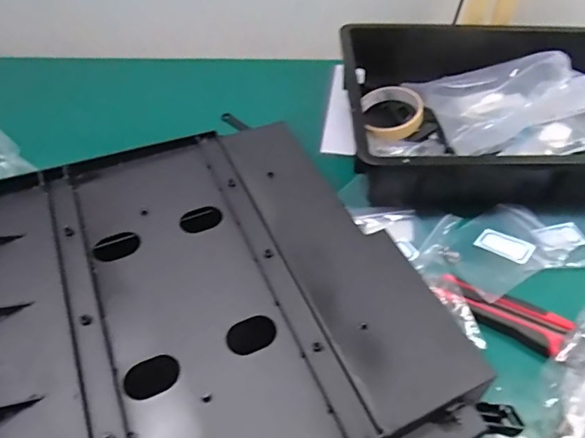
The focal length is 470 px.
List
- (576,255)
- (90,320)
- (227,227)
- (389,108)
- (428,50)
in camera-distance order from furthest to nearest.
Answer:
(428,50), (389,108), (576,255), (227,227), (90,320)

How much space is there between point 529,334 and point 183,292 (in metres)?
0.301

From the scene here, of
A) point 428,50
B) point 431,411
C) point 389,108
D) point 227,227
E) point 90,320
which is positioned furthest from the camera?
point 428,50

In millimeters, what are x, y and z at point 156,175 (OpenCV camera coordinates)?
(-119, -38, 422)

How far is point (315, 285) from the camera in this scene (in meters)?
0.343

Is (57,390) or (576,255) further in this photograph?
(576,255)

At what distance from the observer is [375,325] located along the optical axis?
12.65 inches

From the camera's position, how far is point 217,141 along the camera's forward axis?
1.490 feet

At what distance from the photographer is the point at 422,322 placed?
1.042 ft

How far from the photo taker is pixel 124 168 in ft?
1.431

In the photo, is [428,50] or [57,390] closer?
[57,390]

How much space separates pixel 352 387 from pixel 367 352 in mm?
27

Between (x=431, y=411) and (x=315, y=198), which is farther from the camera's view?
(x=315, y=198)

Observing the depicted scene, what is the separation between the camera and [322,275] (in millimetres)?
349

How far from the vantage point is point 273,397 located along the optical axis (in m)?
0.292

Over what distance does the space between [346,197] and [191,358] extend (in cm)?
30.4

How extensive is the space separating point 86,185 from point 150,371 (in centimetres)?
20.0

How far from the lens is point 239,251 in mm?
362

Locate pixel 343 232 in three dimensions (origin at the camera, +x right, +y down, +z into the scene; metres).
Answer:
(0.042, 0.011, 0.377)

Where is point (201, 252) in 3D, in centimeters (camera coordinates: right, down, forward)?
(-6.9, 2.6, 36.2)

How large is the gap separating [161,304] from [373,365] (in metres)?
0.152

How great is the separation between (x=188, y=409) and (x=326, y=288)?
0.395 ft

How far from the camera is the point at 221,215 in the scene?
1.296 ft
